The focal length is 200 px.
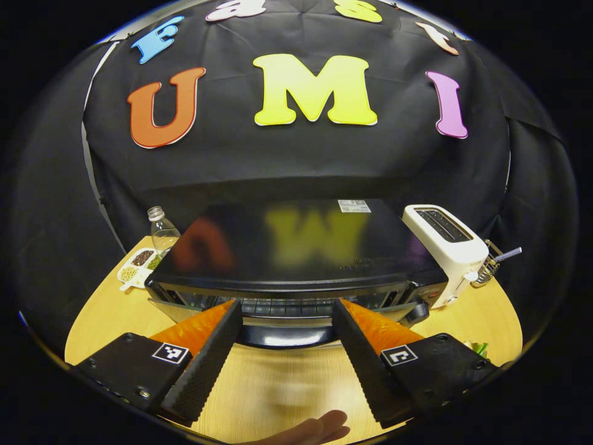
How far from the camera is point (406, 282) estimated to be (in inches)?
5.52

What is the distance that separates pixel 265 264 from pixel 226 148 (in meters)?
0.417

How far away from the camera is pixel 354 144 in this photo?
45.3 cm

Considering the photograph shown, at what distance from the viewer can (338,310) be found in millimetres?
127

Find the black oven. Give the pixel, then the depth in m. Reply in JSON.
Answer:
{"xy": [295, 247], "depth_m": 0.191}

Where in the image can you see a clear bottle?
(162, 226)

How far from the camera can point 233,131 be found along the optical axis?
0.439m

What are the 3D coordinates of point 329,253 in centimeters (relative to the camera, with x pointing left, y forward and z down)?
(-3.1, 18.1, 3.2)

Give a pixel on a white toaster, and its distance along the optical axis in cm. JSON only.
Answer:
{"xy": [446, 244], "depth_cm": 22.7}

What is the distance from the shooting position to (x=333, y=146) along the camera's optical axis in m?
0.458

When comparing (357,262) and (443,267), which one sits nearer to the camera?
(357,262)

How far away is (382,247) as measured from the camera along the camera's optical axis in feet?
0.604

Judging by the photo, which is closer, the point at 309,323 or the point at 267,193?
the point at 309,323

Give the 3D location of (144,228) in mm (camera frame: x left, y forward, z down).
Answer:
(566, 579, 23)

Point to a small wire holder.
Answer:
(490,266)

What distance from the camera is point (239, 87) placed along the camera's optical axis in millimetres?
383

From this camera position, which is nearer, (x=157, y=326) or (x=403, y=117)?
(x=157, y=326)

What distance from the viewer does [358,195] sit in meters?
0.511

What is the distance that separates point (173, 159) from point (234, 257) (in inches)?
18.66

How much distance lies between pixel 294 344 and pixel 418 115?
2.067 ft

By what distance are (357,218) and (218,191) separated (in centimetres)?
40.4
